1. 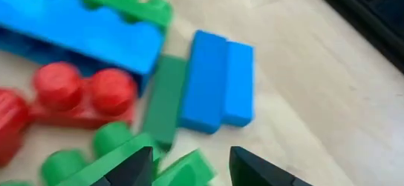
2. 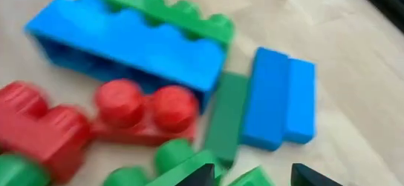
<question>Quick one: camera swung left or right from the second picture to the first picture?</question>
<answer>Right</answer>
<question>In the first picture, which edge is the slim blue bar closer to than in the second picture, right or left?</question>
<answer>Left</answer>
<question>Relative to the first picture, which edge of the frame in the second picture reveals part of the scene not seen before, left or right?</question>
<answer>Left</answer>
